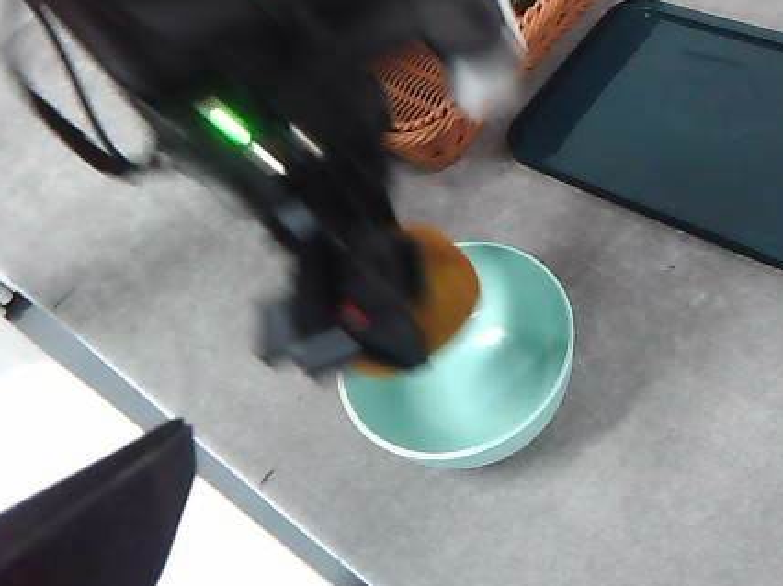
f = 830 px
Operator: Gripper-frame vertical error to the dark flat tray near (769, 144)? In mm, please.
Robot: down 51 mm
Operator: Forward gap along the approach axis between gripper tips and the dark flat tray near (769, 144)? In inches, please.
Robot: around 14.8 in
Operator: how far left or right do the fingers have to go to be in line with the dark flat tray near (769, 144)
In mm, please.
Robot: right 160 mm
